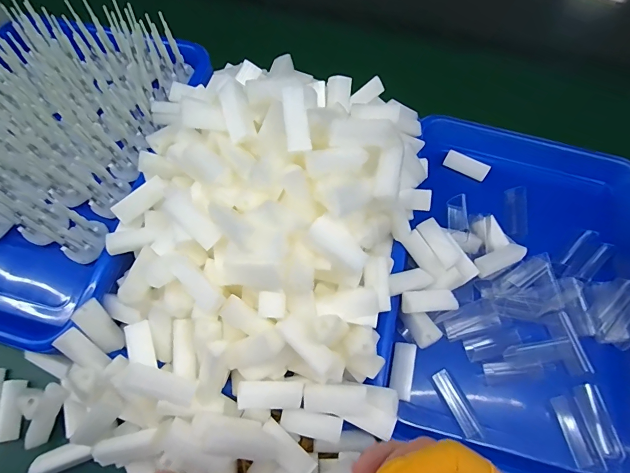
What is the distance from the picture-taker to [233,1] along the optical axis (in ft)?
4.142

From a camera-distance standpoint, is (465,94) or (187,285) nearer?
(187,285)

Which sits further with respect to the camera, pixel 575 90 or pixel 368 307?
pixel 575 90

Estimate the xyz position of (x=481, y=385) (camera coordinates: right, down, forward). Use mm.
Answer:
(146, 130, 327)

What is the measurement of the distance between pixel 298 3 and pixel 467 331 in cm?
139.3

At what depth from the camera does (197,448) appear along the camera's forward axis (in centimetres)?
24.0

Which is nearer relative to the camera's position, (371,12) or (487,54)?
(371,12)

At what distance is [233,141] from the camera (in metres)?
0.280

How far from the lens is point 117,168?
343 millimetres

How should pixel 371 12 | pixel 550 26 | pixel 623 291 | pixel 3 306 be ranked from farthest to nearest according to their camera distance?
pixel 550 26, pixel 371 12, pixel 623 291, pixel 3 306

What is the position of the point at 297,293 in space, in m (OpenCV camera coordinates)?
(-0.012, 0.039, 0.249)

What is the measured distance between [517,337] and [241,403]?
25.0 cm

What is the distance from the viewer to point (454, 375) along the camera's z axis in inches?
12.95

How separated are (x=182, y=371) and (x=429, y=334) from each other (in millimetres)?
192

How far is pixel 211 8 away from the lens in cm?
123.5

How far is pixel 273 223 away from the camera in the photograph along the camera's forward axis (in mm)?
245

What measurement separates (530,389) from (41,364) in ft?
1.398

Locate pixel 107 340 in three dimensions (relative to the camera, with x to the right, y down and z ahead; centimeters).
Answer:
(-16.4, 8.2, 28.3)

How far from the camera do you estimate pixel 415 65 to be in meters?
1.736

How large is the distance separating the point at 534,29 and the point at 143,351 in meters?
1.966

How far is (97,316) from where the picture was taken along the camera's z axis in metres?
0.275

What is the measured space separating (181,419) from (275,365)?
0.073m

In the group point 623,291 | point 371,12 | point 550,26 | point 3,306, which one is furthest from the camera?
point 550,26
